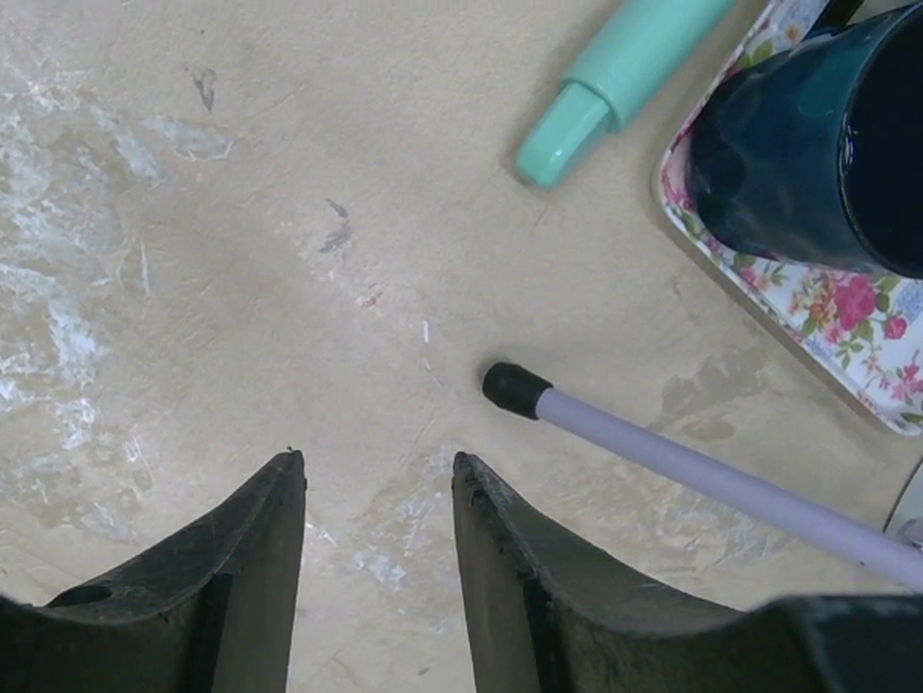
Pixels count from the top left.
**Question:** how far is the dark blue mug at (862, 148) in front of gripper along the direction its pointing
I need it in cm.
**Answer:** Around 18.6 cm forward.

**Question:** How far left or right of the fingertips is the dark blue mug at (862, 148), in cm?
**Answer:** That's 20.5 cm right.

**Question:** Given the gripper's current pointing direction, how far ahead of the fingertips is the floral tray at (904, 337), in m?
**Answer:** About 0.166 m.

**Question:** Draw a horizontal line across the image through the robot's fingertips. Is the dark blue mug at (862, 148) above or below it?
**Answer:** In the image, the dark blue mug at (862, 148) is above the robot's fingertips.

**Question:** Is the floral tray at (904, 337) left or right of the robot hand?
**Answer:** I'm going with right.

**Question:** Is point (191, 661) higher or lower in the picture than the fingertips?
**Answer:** Point (191, 661) is lower in the picture.

